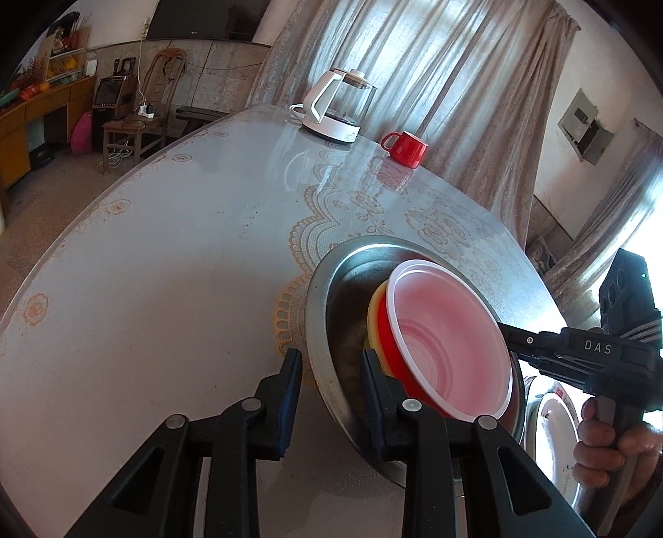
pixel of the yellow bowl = (372, 315)
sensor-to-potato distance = Not in the image.
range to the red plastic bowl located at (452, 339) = 0.179 metres.
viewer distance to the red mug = 0.578 metres.
